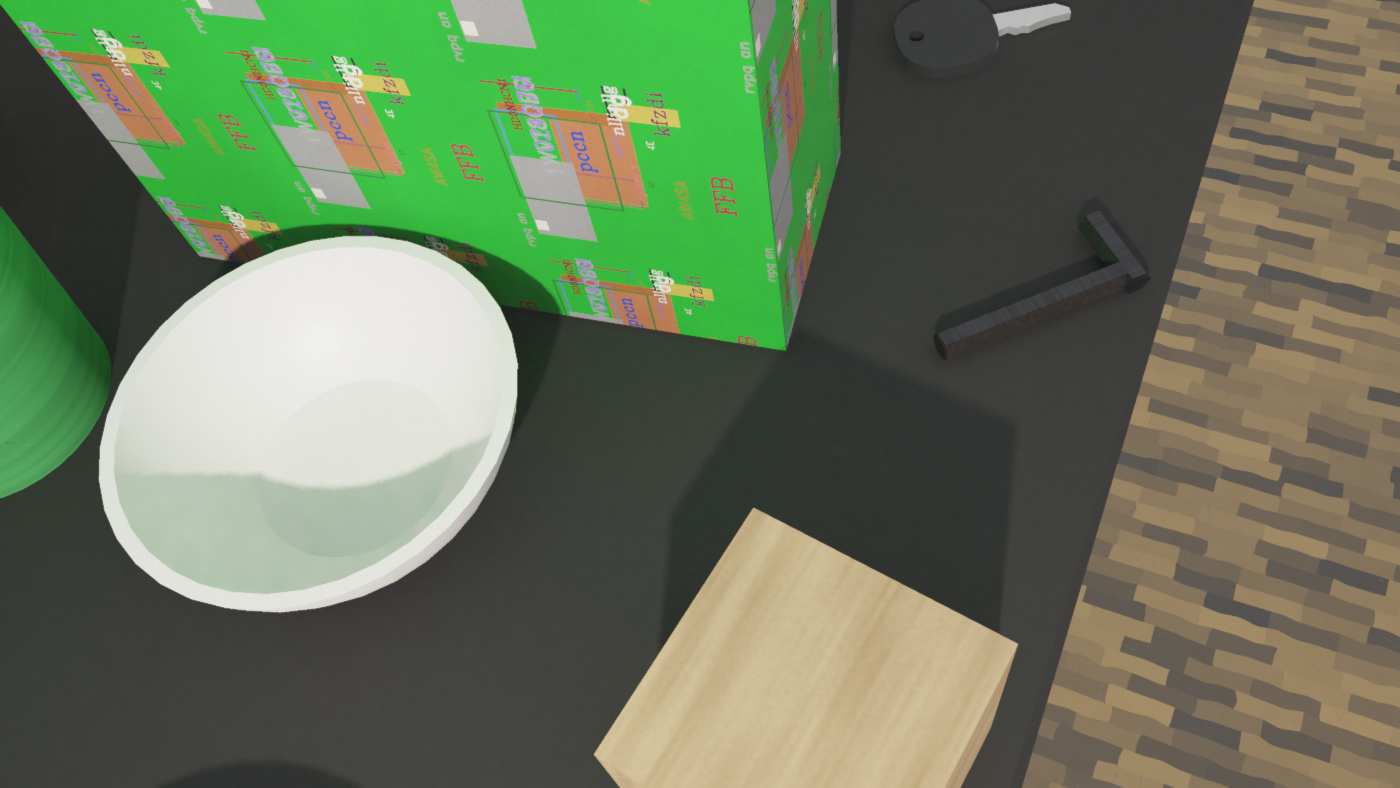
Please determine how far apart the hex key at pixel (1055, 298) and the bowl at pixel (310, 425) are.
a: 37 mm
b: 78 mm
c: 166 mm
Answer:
c
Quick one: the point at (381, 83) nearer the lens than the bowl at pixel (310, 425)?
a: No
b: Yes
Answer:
b
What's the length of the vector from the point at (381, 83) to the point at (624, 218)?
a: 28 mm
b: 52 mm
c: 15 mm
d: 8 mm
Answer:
b
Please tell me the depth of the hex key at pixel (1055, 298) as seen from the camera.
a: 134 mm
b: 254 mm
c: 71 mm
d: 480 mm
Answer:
b
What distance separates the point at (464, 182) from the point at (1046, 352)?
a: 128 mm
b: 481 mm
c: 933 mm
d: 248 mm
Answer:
a
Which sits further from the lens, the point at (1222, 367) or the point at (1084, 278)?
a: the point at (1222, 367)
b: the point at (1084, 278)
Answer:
a
